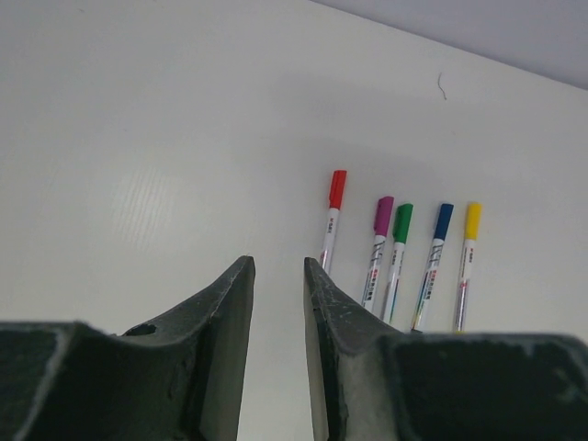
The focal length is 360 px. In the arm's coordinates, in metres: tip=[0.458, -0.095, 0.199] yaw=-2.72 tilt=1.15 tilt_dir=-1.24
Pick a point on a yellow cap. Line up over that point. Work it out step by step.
Yellow cap: pixel (474, 209)
Spot straight below the gripper: (257, 298)
Error right in the picture ≈ 0.225 m
Error up in the picture ≈ 0.095 m
Picture right, in the arm's axes = (cos(yaw), sin(yaw)) = (cos(-2.72), sin(-2.72)) = (-0.912, -0.409)
Picture up, in the arm's axes = (-sin(yaw), cos(yaw)) = (0.409, -0.912)
Move = error right × picture right + error up × picture up = 0.225 × (-0.912, -0.409) + 0.095 × (0.409, -0.912) = (-0.166, -0.179) m
Target = tip + move = (0.458, -0.095) + (-0.166, -0.179) = (0.292, -0.274) m
Distance to move = √((-0.166)² + (-0.179)²) = 0.244 m
Lined up to begin with (within 0.02 m)? 0.244 ≥ 0.02, so no
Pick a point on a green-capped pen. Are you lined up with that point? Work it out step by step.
Green-capped pen: pixel (405, 210)
Spot straight below the gripper: (257, 298)
Error right in the picture ≈ 0.143 m
Error up in the picture ≈ 0.086 m
Picture right, in the arm's axes = (cos(yaw), sin(yaw)) = (cos(-2.72), sin(-2.72)) = (-0.912, -0.409)
Picture up, in the arm's axes = (-sin(yaw), cos(yaw)) = (0.409, -0.912)
Move = error right × picture right + error up × picture up = 0.143 × (-0.912, -0.409) + 0.086 × (0.409, -0.912) = (-0.095, -0.137) m
Target = tip + move = (0.458, -0.095) + (-0.095, -0.137) = (0.363, -0.232) m
Distance to move = √((-0.095)² + (-0.137)²) = 0.167 m
Lined up (within 0.02 m)? 0.167 ≥ 0.02, so no
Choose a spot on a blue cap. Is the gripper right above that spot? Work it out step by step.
Blue cap: pixel (446, 210)
Spot straight below the gripper: (257, 298)
Error right in the picture ≈ 0.188 m
Error up in the picture ≈ 0.090 m
Picture right, in the arm's axes = (cos(yaw), sin(yaw)) = (cos(-2.72), sin(-2.72)) = (-0.912, -0.409)
Picture up, in the arm's axes = (-sin(yaw), cos(yaw)) = (0.409, -0.912)
Move = error right × picture right + error up × picture up = 0.188 × (-0.912, -0.409) + 0.090 × (0.409, -0.912) = (-0.135, -0.159) m
Target = tip + move = (0.458, -0.095) + (-0.135, -0.159) = (0.323, -0.254) m
Distance to move = √((-0.135)² + (-0.159)²) = 0.209 m
Lined up (within 0.02 m)? 0.209 ≥ 0.02, so no
